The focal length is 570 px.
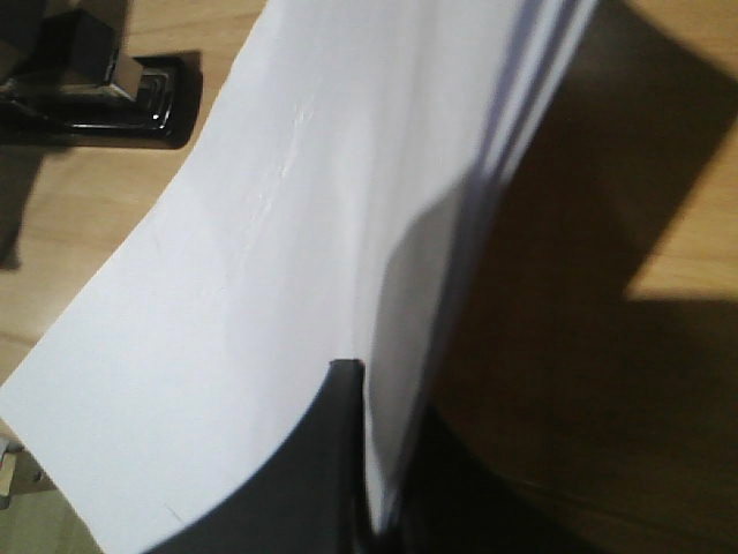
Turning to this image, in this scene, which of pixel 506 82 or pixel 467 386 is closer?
pixel 506 82

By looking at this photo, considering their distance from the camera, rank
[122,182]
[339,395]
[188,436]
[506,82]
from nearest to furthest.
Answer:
[339,395]
[506,82]
[188,436]
[122,182]

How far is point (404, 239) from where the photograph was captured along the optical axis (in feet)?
0.593

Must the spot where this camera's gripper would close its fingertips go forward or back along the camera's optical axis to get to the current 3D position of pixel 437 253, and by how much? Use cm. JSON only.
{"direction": "forward", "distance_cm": 4.6}

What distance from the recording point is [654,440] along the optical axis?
0.158 metres

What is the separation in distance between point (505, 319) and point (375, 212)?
0.189 feet

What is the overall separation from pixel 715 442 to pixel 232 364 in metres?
0.150

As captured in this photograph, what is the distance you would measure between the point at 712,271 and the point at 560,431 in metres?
0.062

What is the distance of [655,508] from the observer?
154 mm

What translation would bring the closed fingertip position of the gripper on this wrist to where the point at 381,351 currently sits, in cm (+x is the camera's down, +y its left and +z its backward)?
(-0.1, -0.4, -5.8)

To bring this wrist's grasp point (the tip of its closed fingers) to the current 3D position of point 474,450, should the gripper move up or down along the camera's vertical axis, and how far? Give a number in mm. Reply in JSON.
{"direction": "down", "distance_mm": 29}

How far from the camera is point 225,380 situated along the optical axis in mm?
202

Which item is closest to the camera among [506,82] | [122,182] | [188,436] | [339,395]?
[339,395]

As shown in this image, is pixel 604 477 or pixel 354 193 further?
pixel 354 193

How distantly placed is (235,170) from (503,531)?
0.608 feet

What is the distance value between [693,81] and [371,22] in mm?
112

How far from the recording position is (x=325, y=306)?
20.0cm

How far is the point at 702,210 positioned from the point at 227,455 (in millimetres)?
169

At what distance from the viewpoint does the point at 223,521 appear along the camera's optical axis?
0.207ft

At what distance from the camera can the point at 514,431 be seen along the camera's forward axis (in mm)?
172

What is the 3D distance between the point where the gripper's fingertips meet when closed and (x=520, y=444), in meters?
0.073

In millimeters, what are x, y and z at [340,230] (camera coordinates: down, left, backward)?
(-10, 10, -205)

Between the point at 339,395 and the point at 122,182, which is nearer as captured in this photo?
the point at 339,395

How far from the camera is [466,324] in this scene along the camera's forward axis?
185 millimetres

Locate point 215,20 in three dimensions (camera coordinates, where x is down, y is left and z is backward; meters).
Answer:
(-0.102, 0.065, -0.244)

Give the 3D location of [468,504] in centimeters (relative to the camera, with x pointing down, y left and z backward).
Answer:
(2.9, -1.2, -6.8)

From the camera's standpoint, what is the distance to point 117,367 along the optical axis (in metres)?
0.215
